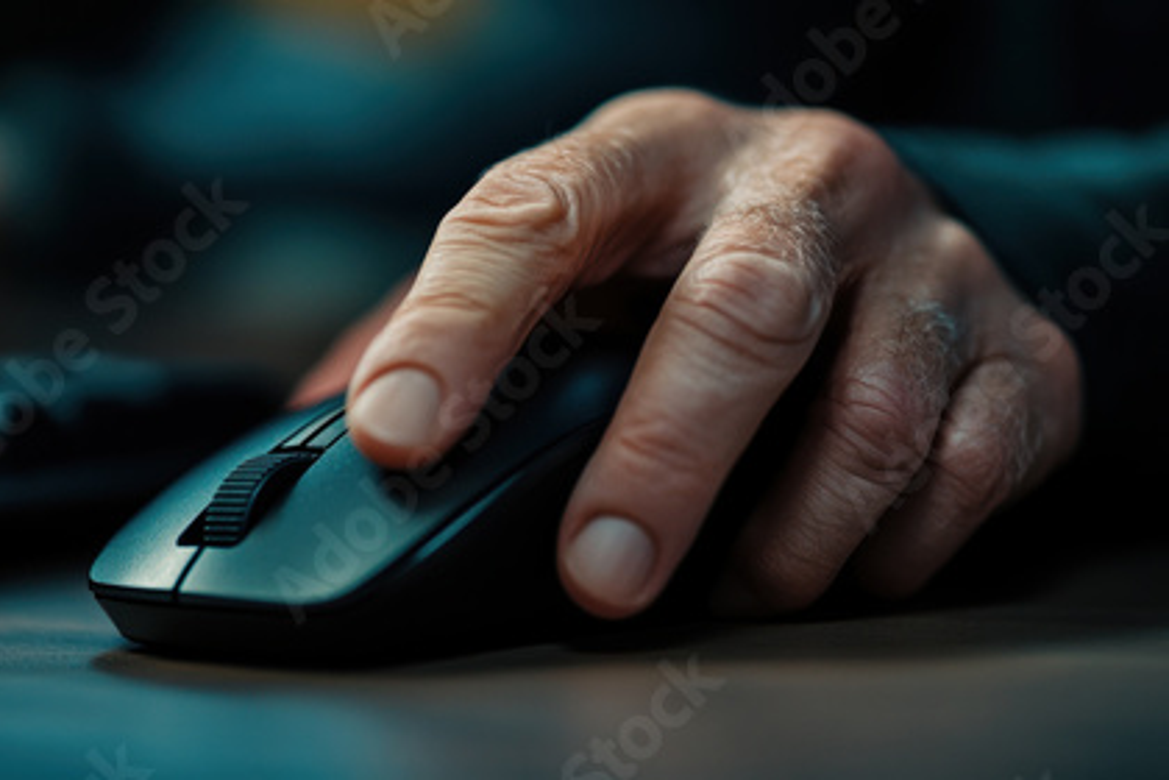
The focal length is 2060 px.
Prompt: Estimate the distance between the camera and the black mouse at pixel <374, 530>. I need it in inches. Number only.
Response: 10.9

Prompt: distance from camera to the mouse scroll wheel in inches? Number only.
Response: 11.2

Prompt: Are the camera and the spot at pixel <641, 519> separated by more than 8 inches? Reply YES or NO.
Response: YES

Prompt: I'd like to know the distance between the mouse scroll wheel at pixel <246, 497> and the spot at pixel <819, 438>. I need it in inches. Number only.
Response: 3.6

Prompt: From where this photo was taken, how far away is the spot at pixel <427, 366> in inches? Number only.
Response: 11.1

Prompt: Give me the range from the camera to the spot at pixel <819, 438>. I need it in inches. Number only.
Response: 12.6

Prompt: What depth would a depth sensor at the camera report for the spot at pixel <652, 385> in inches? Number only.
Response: 11.7

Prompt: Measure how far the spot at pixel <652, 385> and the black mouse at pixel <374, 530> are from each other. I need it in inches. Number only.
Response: 1.9

